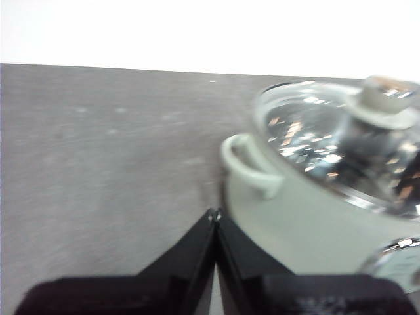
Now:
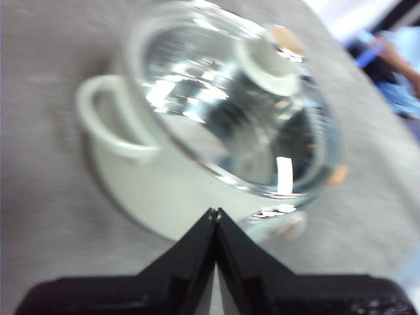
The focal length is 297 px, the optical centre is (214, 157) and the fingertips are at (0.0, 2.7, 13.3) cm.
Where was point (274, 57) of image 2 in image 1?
[381, 98]
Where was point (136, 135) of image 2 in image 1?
[263, 170]
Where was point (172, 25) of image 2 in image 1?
[285, 104]
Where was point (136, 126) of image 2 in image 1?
[262, 164]
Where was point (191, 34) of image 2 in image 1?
[302, 109]
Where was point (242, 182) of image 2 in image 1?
[376, 200]
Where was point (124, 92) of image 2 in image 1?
[253, 143]
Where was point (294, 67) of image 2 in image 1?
[404, 102]
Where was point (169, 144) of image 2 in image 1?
[292, 172]
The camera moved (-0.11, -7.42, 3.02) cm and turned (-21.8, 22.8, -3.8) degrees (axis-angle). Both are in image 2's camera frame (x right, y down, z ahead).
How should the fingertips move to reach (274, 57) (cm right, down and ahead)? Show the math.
In image 1: (381, 98)
Lens distortion: small
Corrected for the turn = (381, 98) rotated by (21.8, -22.8, 3.8) degrees = (267, -10)
Disparity in y = -10 - 57 = -67 px
Pixels from centre = -10 - 157 = -167 px
Depth = (focal length · move down - pixels from centre · move ahead) / disparity = (297 · (-7.42) - (-167) · 3.02) / (-67) = (-2203.74 - (-504.34)) / (-67) = -1699.4 / (-67) = 25.4 cm
Right of the camera = (x - centre x) · depth / focal length = (274 - 214) · 25.4 / 297 = 5.1 cm
Down from the camera = (y - centre y) · depth / focal length = (57 - 157) · 25.4 / 297 = -8.6 cm
Offset = (right, down, depth) - fingertips = (5.1, -8.6, 25.4) - (0.0, 2.7, 13.3) = (5.1, -11.3, 12.1) cm
If I closed now, would that point be between the fingertips? no
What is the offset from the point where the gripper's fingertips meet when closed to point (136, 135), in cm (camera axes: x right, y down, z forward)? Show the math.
In image 1: (263, 170)
Lens distortion: small
Corrected for the turn = (263, 170) rotated by (21.8, -22.8, 3.8) degrees = (144, 50)
Disparity in y = 50 - 135 = -85 px
Pixels from centre = 50 - 157 = -107 px
Depth = (focal length · move down - pixels from centre · move ahead) / disparity = (297 · (-7.42) - (-107) · 3.02) / (-85) = (-2203.74 - (-323.14)) / (-85) = -1880.6 / (-85) = 22.1 cm
Right of the camera = (x - centre x) · depth / focal length = (136 - 214) · 22.1 / 297 = -5.8 cm
Down from the camera = (y - centre y) · depth / focal length = (135 - 157) · 22.1 / 297 = -1.6 cm
Offset = (right, down, depth) - fingertips = (-5.8, -1.6, 22.1) - (0.0, 2.7, 13.3) = (-5.8, -4.3, 8.8) cm
If I closed now, would that point be between the fingertips? no
